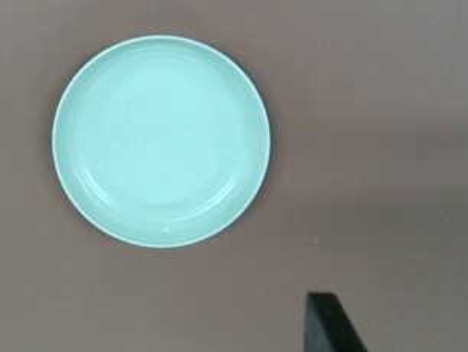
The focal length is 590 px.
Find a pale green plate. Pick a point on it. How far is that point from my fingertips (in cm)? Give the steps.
Where the fingertips would meet: pixel (136, 305), depth: about 16.4 cm
Pale green plate: pixel (161, 141), depth: about 56.0 cm
Forward = object depth - fingertip depth = 56.0 - 16.4 = 39.6 cm
Right of the fingertips: about -0.2 cm
Down from the fingertips: about -1.1 cm
Distance = sqrt(forward^2 + right^2 + down^2) = sqrt(39.6^2 + (-0.2)^2 + (-1.1)^2) = 39.6 cm
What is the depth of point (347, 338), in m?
0.122
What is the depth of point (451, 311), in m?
0.586
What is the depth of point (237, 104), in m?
0.547
